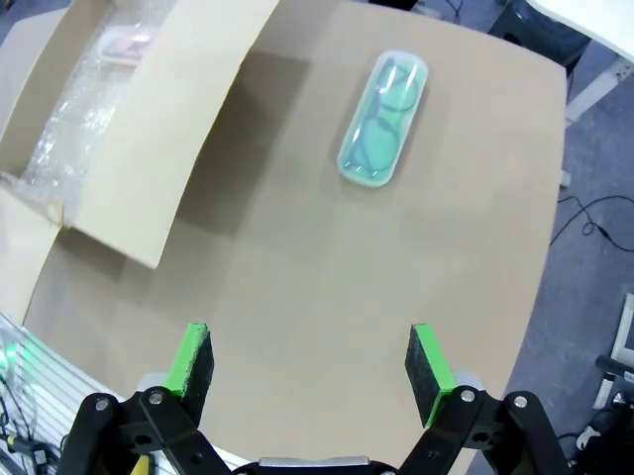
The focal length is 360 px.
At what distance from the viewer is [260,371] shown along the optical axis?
15.03 inches

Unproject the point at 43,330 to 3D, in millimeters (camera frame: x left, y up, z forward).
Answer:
(438, -137, 441)

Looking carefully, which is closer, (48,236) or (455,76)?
(48,236)

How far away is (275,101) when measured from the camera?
0.400m

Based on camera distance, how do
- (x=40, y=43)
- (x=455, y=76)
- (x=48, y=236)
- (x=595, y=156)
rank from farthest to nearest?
(x=595, y=156) > (x=40, y=43) > (x=455, y=76) > (x=48, y=236)

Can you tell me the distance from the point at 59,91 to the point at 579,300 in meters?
1.513

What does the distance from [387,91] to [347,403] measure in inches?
13.48

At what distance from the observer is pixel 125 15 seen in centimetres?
44.9

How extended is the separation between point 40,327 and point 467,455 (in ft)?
2.091

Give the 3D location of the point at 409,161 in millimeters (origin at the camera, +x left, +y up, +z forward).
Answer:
(-99, 89, 373)

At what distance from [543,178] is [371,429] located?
0.343 metres

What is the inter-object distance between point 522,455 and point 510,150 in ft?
1.203

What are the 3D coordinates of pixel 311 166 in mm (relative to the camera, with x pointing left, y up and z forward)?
(7, 85, 388)

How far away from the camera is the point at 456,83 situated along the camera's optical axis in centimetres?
37.0

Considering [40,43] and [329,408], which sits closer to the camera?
[329,408]

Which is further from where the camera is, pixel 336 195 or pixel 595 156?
pixel 595 156

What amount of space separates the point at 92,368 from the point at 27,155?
346 mm

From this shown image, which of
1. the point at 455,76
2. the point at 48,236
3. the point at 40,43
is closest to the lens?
the point at 48,236

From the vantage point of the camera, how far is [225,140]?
0.406 m

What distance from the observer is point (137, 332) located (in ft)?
1.343

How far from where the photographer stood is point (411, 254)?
0.366m

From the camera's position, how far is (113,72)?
0.440m

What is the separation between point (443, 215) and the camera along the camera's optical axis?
1.193 feet
